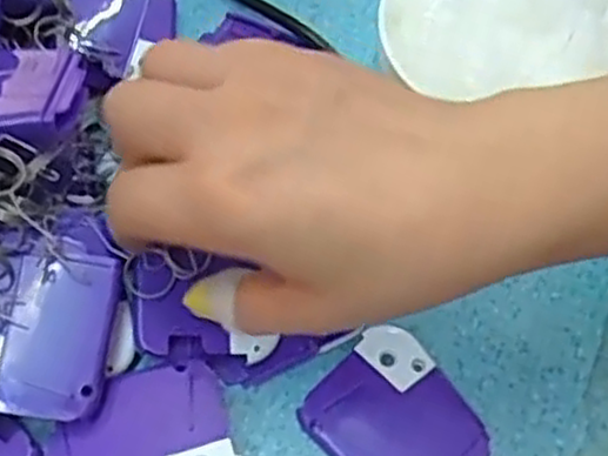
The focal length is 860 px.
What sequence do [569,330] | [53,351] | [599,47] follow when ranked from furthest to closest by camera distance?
1. [599,47]
2. [569,330]
3. [53,351]

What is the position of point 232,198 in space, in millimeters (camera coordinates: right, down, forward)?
(-19, -8, 232)

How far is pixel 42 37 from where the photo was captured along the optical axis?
0.347 meters

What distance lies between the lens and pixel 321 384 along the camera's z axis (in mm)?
311

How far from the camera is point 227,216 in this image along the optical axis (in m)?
0.234

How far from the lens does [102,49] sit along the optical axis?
1.173 feet

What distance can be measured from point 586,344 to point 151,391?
163 millimetres

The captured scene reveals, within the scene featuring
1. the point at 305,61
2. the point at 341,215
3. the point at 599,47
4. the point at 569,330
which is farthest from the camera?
the point at 599,47

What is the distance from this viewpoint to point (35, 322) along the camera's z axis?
0.980 feet

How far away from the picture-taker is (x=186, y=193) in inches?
9.24

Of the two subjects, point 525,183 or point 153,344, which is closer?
point 525,183

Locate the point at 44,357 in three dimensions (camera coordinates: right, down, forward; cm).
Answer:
(-8.9, 4.5, 29.5)

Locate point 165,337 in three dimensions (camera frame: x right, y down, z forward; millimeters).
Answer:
(-49, 39, 304)

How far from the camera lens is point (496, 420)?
31.0 centimetres

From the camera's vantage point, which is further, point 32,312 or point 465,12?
point 465,12

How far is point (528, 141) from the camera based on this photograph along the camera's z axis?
0.794 ft

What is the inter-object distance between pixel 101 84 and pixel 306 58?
131 millimetres

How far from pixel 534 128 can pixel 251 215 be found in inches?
3.34

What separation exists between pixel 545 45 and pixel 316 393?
0.172m

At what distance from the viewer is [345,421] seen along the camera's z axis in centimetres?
30.4

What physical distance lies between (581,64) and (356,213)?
0.171m

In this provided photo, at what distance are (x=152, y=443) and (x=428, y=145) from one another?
5.55 inches
